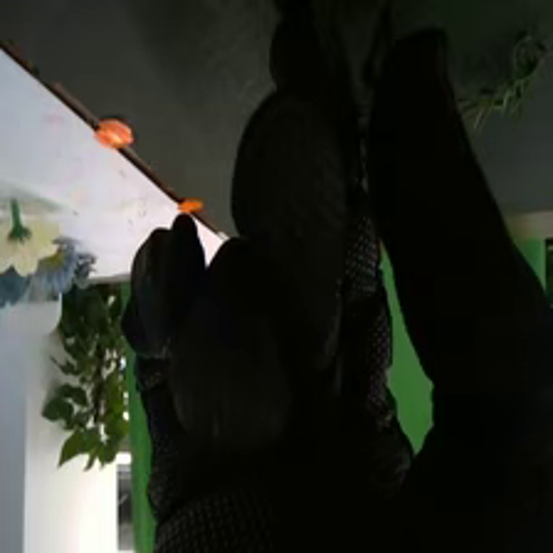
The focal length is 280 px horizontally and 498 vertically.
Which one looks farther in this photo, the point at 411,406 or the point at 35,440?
the point at 35,440

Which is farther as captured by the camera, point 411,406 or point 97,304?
point 97,304

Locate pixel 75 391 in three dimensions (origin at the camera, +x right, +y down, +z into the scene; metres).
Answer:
(-1.712, 0.552, 2.319)

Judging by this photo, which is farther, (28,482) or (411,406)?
(28,482)

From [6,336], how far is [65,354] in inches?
14.33

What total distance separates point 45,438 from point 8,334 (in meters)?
0.529

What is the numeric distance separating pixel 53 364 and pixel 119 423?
1.980 ft

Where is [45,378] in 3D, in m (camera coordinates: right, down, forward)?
(-1.844, 0.465, 2.181)

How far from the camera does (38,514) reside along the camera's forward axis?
218.0 cm

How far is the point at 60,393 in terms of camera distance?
2262 millimetres

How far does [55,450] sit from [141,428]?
5.006 feet

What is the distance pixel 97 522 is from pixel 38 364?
118.4cm

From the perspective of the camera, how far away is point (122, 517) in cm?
335.3

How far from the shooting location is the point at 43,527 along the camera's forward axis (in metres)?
2.225

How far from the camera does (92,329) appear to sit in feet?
7.644

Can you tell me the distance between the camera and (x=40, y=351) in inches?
84.20

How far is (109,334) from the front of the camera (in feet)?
7.875

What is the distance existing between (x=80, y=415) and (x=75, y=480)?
391 mm

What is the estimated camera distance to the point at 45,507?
2231 mm

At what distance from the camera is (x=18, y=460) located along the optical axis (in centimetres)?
206.7

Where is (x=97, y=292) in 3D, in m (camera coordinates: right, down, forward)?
(-1.529, 0.086, 2.329)
